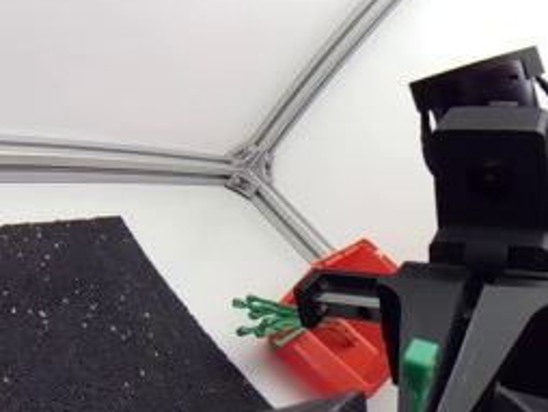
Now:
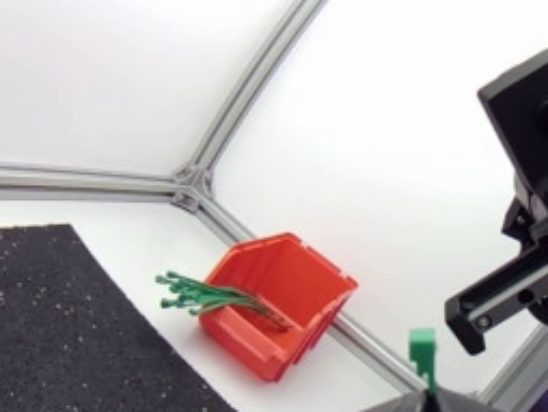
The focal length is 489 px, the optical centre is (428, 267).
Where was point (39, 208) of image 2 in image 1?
[80, 194]
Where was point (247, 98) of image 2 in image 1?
[319, 79]
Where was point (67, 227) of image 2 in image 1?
[117, 221]
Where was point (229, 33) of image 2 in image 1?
[310, 7]
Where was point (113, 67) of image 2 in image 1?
[179, 36]
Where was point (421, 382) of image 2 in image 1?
hidden
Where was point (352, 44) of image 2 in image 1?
[443, 35]
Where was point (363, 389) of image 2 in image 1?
out of view
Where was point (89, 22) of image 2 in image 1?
out of view
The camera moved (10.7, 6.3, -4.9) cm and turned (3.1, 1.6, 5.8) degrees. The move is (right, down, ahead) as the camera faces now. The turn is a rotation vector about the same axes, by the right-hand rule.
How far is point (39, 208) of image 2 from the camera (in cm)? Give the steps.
In image 1: (80, 194)
Lens distortion: too large to triangulate
Depth ≈ 52.8 cm
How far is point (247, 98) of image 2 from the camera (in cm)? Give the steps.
In image 1: (319, 79)
Lens distortion: too large to triangulate
Depth ≈ 85.7 cm
